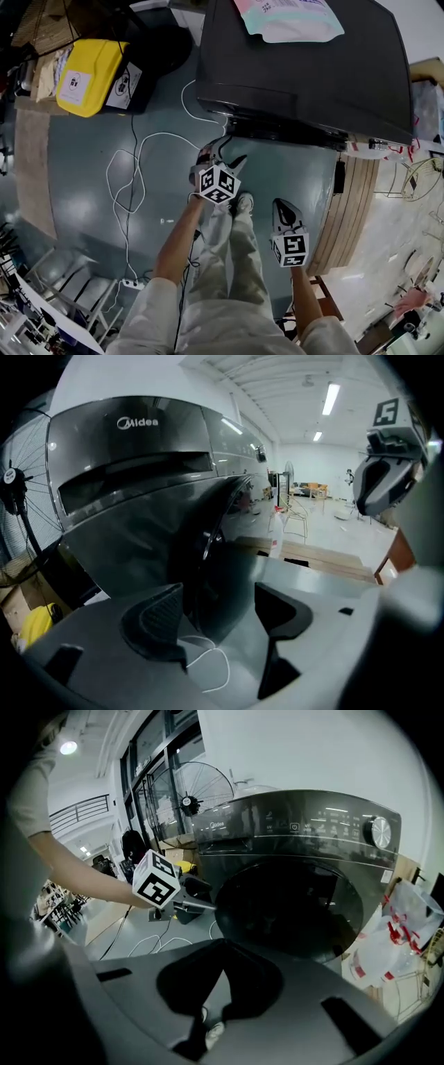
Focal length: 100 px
Depth of the point at column 309, row 479 from the viewer (centimetres)? 398.6 cm
Q: distance between the point at column 237, row 465 and the point at column 156, row 542 (centimetres)? 20.8 cm
At what distance from the camera does the point at column 278, row 553 appear (centimetres)? 100.4 cm
